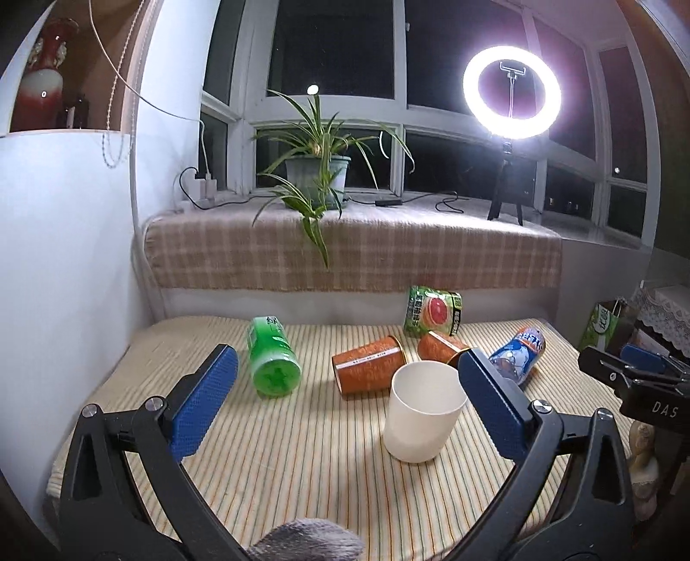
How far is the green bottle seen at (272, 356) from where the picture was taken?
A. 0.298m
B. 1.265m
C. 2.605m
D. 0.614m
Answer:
A
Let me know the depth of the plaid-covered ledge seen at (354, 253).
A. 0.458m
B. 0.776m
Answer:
A
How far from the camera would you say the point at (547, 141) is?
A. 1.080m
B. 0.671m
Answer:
A
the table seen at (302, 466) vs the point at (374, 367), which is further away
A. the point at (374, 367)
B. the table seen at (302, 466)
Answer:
A
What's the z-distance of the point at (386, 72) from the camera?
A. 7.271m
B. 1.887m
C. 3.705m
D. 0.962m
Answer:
D
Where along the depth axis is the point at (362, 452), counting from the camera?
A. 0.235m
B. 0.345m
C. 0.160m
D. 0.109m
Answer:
A
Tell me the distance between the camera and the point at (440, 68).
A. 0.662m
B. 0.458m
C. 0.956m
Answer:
C
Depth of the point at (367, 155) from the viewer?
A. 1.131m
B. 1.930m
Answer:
A
